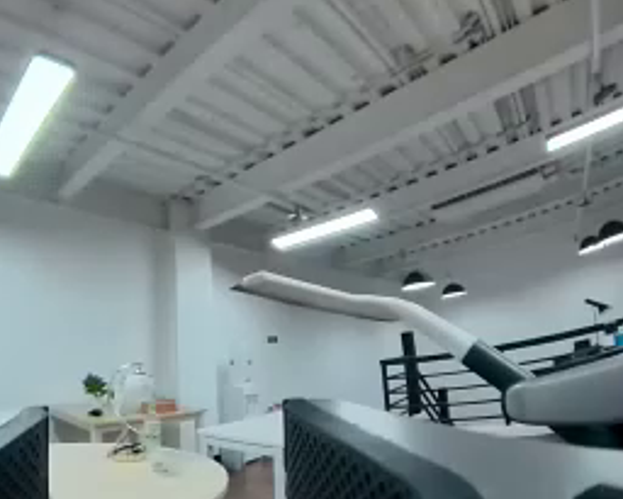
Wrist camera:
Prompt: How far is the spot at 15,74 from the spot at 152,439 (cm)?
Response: 233.2 centimeters

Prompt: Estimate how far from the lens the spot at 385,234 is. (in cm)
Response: 673.2 centimeters

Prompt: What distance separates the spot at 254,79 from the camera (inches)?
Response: 94.0 inches

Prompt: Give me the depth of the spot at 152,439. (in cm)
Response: 122.3 centimeters

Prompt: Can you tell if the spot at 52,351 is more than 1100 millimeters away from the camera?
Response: Yes

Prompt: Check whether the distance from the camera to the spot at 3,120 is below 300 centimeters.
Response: Yes

